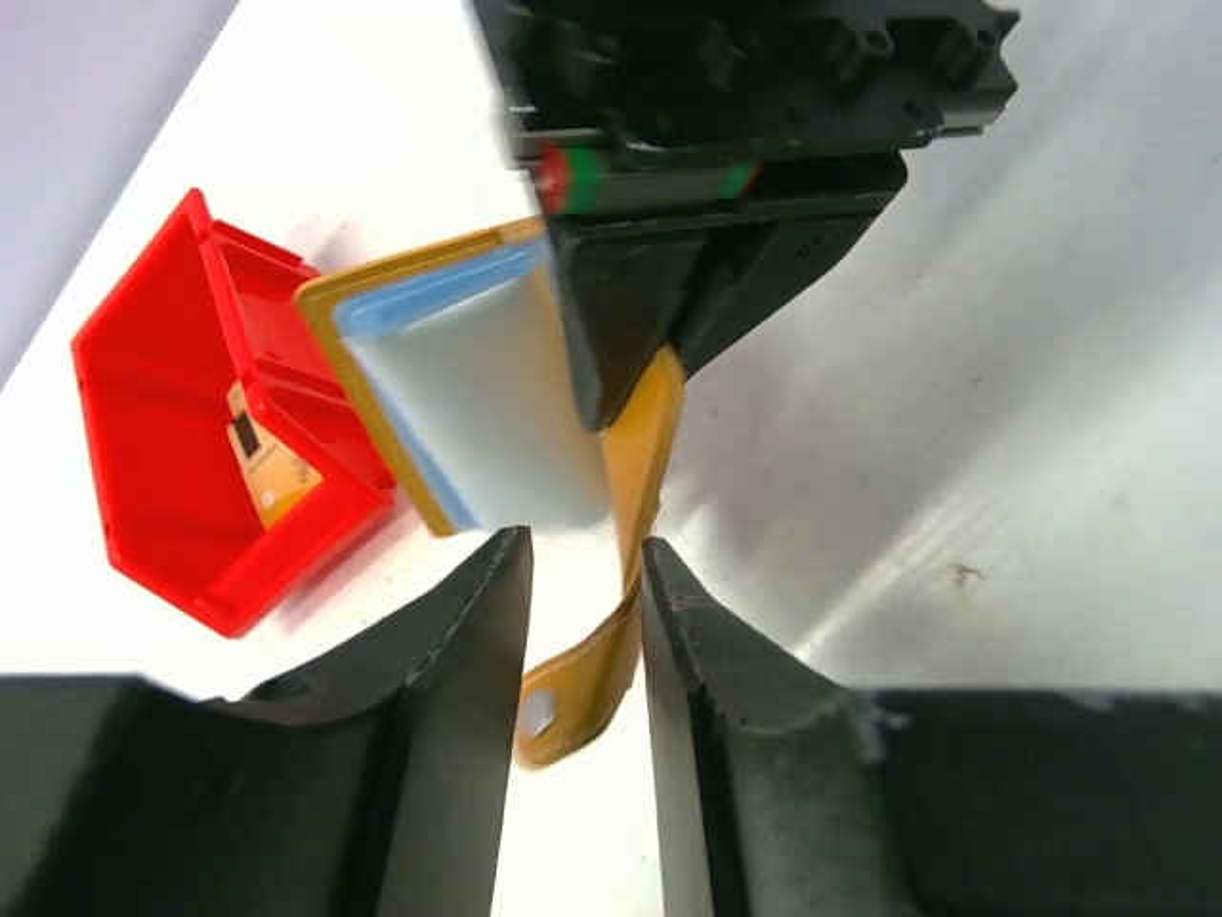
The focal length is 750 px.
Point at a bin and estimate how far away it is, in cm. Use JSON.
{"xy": [172, 383], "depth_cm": 41.4}
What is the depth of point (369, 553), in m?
0.363
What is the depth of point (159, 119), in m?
0.553
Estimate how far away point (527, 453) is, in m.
0.213
